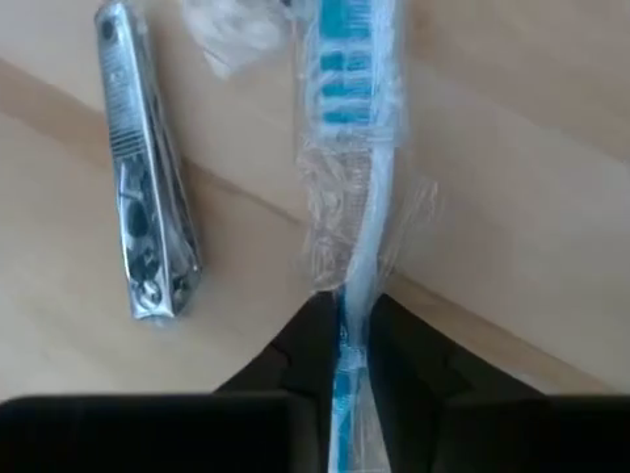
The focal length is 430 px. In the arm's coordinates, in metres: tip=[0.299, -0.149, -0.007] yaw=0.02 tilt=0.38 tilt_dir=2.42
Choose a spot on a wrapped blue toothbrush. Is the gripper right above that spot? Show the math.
Wrapped blue toothbrush: at (348, 158)
Where the gripper would land: (351, 313)
Offset right in the picture ≈ 0.000 m
Offset up in the picture ≈ 0.039 m
Picture right, in the arm's axes = (cos(yaw), sin(yaw)) = (cos(0.02), sin(0.02)) = (1.000, 0.020)
Picture up, in the arm's axes = (-sin(yaw), cos(yaw)) = (-0.020, 1.000)
Move = offset right × picture right + offset up × picture up = 0.000 × (1.000, 0.020) + 0.039 × (-0.020, 1.000) = (-0.001, 0.039) m
New position = tip + move = (0.299, -0.149) + (-0.001, 0.039) = (0.298, -0.110) m
Distance to move = √((-0.001)² + 0.039²) = 0.039 m
Lined up (within 0.02 m)? 0.039 ≥ 0.02, so no
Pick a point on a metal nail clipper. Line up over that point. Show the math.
Metal nail clipper: at (145, 184)
Where the gripper would land: (351, 313)
Offset right in the picture ≈ -0.050 m
Offset up in the picture ≈ 0.034 m
Picture right, in the arm's axes = (cos(yaw), sin(yaw)) = (cos(0.02), sin(0.02)) = (1.000, 0.020)
Picture up, in the arm's axes = (-sin(yaw), cos(yaw)) = (-0.020, 1.000)
Move = offset right × picture right + offset up × picture up = -0.050 × (1.000, 0.020) + 0.034 × (-0.020, 1.000) = (-0.051, 0.033) m
New position = tip + move = (0.299, -0.149) + (-0.051, 0.033) = (0.248, -0.116) m
Distance to move = √((-0.051)² + 0.033²) = 0.061 m
Lined up already (within 0.02 m)? 0.061 ≥ 0.02, so no
